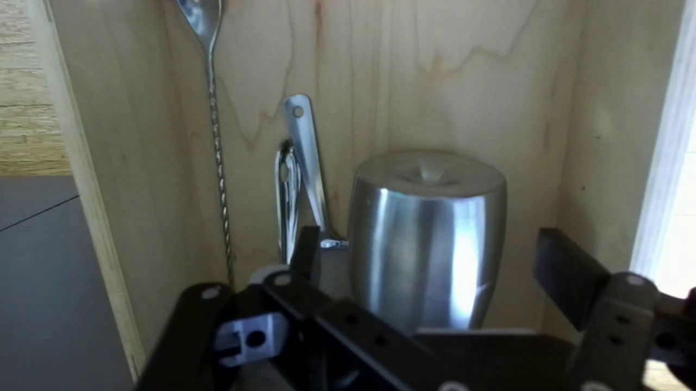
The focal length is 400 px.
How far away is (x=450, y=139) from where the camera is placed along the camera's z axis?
247 mm

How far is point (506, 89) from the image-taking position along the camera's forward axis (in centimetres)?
23.3

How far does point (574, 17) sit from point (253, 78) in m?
0.186

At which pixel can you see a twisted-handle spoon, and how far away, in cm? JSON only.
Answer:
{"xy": [215, 109], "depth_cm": 25.8}

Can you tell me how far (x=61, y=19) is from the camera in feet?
0.557

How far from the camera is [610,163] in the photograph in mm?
187

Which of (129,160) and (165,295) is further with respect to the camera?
(165,295)

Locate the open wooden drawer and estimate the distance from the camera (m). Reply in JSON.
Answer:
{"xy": [462, 71], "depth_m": 0.232}

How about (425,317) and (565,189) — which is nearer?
(425,317)

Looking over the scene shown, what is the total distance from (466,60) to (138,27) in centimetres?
18.3

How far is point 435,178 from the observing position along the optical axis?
0.690 ft

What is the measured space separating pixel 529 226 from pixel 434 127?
0.092 m

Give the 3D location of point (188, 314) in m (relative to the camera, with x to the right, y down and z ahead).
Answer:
(-0.040, 0.029, 0.098)

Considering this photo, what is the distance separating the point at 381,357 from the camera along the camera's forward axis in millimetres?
79

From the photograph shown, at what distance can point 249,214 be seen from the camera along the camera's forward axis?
0.283m

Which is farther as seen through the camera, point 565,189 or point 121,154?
point 565,189

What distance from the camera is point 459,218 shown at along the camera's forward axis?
0.619 feet

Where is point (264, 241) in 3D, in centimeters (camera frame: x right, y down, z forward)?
(-6.3, 3.2, 28.9)

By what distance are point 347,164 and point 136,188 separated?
124mm
